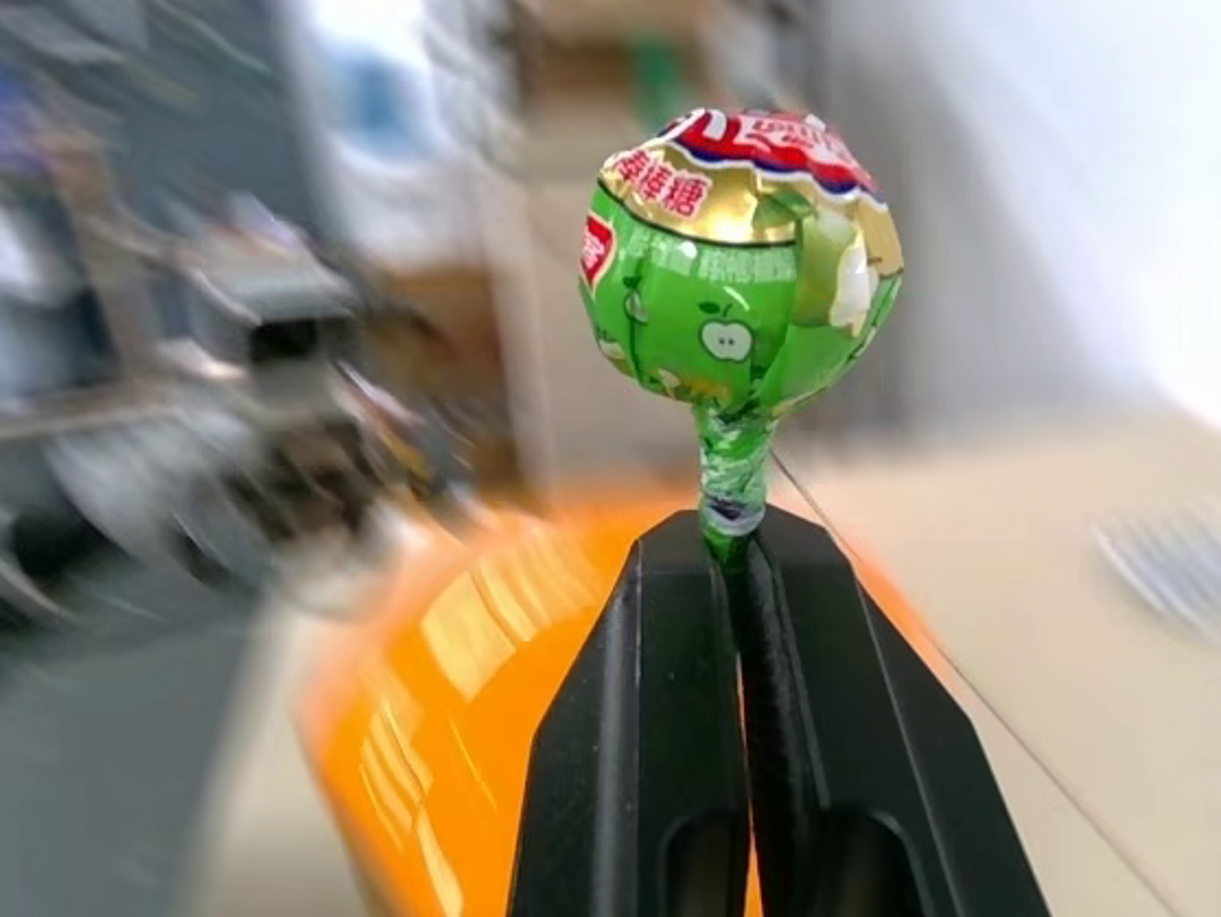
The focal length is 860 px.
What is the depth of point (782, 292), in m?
0.08
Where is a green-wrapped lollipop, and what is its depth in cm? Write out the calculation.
Location: (740, 261)
Edge pixels: (628, 376), (894, 222)
Size in pixels = sqrt((894 - 628)**2 + (376 - 222)**2) = 307 px
Real size ~ 3.0 cm
Depth = focal length * real size / size in pixels = 860 * 3.0 / 307 = 8.4 cm
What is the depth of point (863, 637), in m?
0.07
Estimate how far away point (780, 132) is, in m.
0.08
